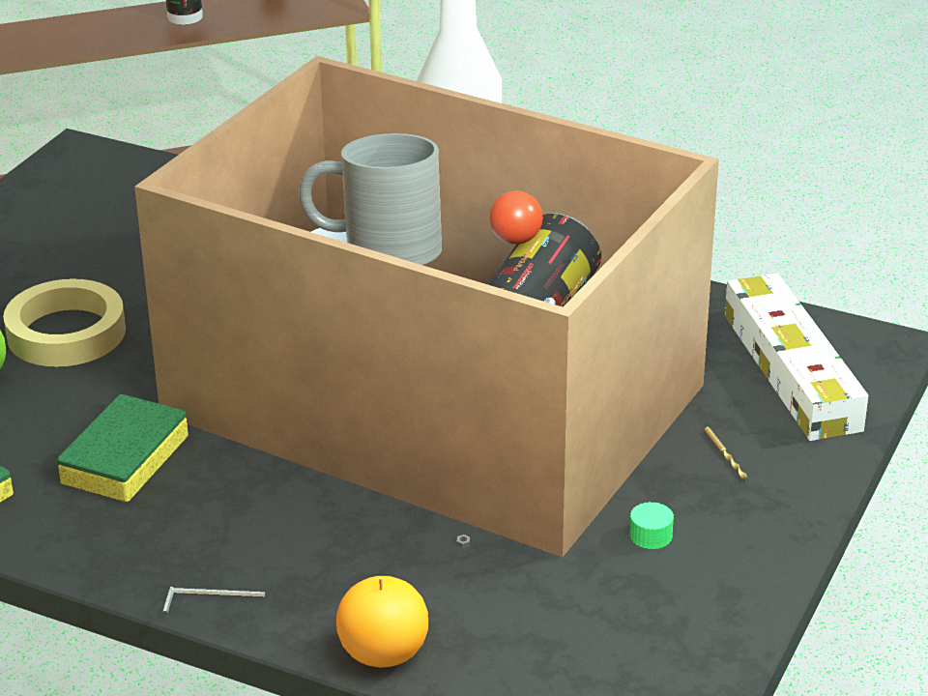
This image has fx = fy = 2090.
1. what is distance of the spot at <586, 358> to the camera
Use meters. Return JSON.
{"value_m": 1.52}
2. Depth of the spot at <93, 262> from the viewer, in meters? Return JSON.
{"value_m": 1.95}
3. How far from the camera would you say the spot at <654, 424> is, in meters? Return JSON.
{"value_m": 1.70}
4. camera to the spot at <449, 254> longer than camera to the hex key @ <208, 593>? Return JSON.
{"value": true}
